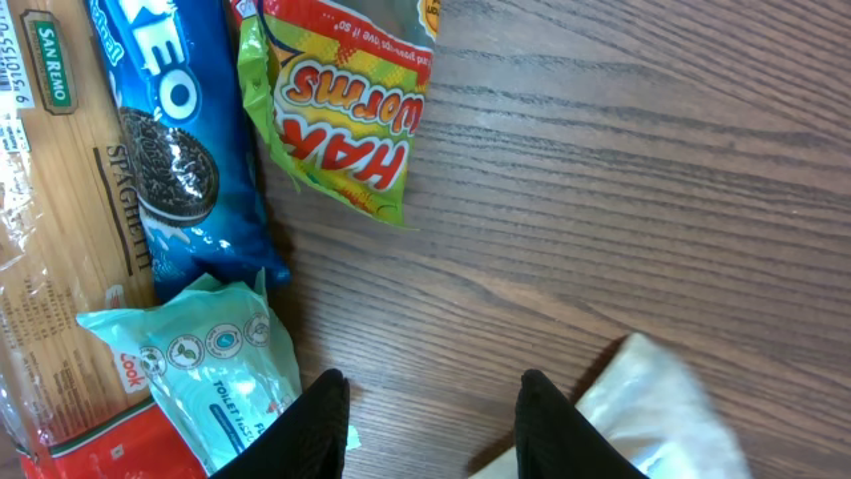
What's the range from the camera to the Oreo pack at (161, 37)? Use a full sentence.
The distance from the camera to the Oreo pack at (161, 37) is 15.2 cm.
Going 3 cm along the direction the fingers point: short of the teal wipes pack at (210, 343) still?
yes
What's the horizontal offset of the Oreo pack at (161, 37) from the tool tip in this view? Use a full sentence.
Seen from the wrist camera, the Oreo pack at (161, 37) is offset from the fingertips by 9.4 cm to the left.
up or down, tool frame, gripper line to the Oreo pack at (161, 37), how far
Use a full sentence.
According to the wrist camera, the Oreo pack at (161, 37) sits relative to the claw's center line at 7.0 cm up.
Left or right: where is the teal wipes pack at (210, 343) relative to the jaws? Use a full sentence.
Relative to my fingers, the teal wipes pack at (210, 343) is on my left.
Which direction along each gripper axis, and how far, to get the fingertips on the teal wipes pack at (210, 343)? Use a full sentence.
In the gripper's frame, the offset from the fingertips to the teal wipes pack at (210, 343) is 8.8 cm to the left, 4.3 cm down and 6.8 cm forward.
